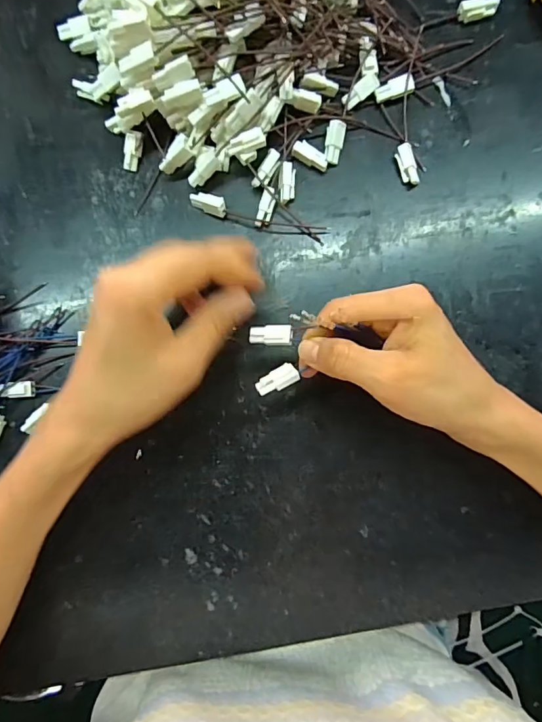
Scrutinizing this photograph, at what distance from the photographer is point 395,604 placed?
0.965ft

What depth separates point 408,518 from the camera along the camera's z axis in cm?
29.9

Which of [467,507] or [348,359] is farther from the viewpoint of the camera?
[467,507]

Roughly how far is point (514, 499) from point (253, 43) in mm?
333

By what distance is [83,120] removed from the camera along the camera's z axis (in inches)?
13.43

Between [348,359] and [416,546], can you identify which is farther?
[416,546]

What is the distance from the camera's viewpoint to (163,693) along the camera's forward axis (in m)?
0.287

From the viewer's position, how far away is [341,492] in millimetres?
302

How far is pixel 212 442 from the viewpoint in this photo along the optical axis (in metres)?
0.313

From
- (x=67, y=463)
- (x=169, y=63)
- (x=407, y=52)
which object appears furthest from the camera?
(x=407, y=52)

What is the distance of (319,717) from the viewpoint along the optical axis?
10.11 inches

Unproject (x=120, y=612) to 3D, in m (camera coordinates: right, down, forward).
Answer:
(-0.100, 0.168, 0.308)

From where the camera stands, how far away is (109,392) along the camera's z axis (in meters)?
0.230

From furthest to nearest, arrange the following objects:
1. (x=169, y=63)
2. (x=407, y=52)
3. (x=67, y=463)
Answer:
(x=407, y=52) → (x=169, y=63) → (x=67, y=463)

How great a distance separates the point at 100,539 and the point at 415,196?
312 mm

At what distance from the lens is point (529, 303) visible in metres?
0.307

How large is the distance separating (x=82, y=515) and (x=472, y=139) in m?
0.364

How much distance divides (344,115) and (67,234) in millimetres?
206

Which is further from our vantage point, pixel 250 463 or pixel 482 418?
pixel 250 463

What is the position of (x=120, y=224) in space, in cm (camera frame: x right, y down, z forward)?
(-10.3, -9.3, 33.0)

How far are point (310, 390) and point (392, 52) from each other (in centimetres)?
23.5

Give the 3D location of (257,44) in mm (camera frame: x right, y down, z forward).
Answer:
(-8, -199, 307)

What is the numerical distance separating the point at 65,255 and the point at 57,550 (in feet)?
0.667
